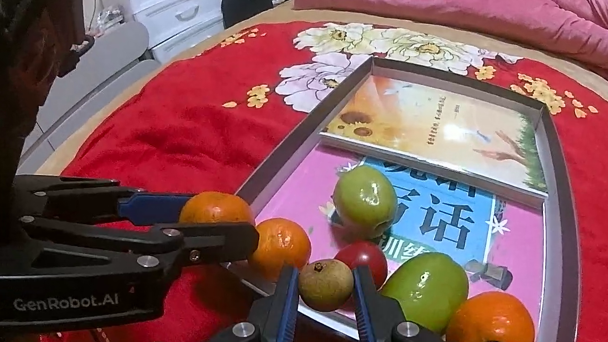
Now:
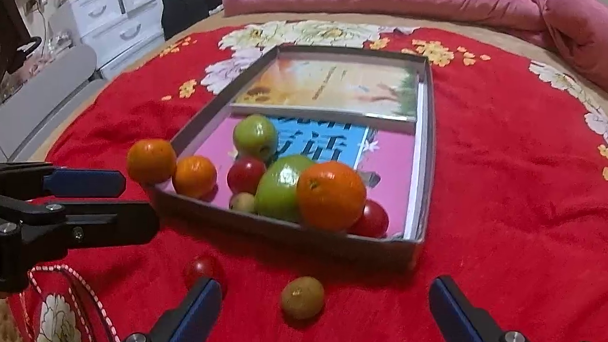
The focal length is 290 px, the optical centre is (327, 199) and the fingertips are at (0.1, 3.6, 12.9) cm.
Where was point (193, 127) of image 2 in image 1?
[273, 161]
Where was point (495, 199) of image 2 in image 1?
out of view
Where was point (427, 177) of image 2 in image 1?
[569, 291]
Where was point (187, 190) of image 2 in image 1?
[271, 273]
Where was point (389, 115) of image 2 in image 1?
[520, 185]
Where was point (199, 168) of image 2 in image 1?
[290, 244]
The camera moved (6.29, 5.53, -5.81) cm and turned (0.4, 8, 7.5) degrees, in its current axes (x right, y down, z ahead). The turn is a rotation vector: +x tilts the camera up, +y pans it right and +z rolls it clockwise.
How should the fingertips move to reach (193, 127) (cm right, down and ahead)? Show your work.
Same point in image 1: (273, 161)
Lens distortion: too large to triangulate
Estimated depth ≈ 26.6 cm
Right of the camera ≈ -13.7 cm
Down from the camera ≈ -7.3 cm
Offset = (right, down, depth) − fingertips = (-13.7, -7.3, 26.6) − (0.1, 3.6, 12.9) = (-13.8, -10.9, 13.7) cm
Between the fingers? no
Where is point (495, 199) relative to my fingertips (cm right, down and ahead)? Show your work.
Same point in image 1: out of view, so can't triangulate
Estimated depth ≈ 20.7 cm
Right of the camera ≈ 13.6 cm
Down from the camera ≈ 0.0 cm
Offset = (right, down, depth) − fingertips = (13.6, 0.0, 20.7) − (0.1, 3.6, 12.9) = (13.5, -3.6, 7.8) cm
Between the fingers? no
